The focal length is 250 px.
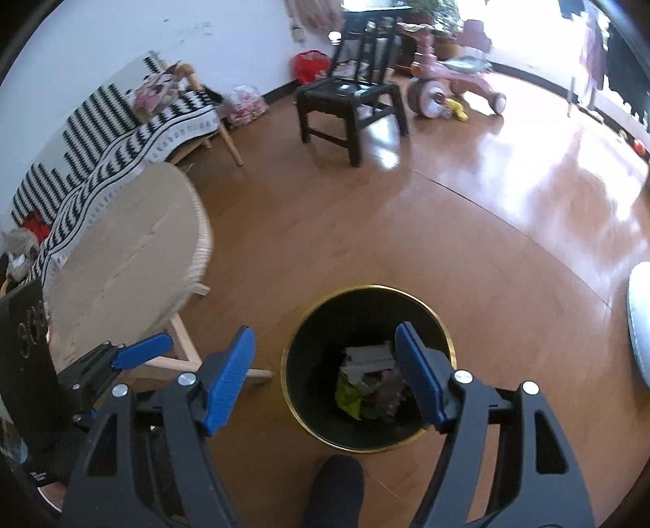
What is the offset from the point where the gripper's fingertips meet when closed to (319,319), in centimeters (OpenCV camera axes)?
(-1.1, 5.2, 28.5)

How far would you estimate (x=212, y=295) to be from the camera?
0.791m

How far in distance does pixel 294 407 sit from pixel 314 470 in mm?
319

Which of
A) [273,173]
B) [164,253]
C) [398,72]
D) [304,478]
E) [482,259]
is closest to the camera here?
[164,253]

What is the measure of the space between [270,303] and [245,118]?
151.0 cm

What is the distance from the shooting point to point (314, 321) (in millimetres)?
406

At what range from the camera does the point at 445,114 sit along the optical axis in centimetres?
105.1

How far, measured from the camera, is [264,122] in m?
1.515

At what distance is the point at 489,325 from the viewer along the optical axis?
0.530 meters

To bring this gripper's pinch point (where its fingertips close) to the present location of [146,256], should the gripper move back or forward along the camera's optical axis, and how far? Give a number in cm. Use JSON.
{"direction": "forward", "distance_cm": 13.9}

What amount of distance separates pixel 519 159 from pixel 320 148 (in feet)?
3.171

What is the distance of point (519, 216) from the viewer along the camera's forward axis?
665 millimetres

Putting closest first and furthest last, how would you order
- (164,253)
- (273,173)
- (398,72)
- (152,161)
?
(164,253) → (152,161) → (273,173) → (398,72)

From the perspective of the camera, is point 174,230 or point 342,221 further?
point 342,221

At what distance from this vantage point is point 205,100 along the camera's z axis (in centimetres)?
83.5

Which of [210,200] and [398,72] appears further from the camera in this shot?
[398,72]

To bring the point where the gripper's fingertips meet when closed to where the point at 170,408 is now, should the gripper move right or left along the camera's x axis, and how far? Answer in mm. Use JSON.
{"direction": "left", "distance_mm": 49}

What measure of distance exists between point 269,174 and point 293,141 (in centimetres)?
29.0

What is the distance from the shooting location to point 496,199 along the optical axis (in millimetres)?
724

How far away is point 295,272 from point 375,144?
0.711m

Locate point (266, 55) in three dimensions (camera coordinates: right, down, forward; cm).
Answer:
(-47.7, -169.8, 142.5)

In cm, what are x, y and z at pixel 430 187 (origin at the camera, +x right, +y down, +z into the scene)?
(37.6, -28.8, 81.8)

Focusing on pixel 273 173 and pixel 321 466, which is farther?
pixel 273 173

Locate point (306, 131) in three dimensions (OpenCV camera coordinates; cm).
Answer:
(-9.7, -67.3, 111.1)

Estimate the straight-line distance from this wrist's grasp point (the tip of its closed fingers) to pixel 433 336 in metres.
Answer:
0.272

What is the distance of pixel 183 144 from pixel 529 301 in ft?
4.583

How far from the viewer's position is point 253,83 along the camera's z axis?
1.532 metres
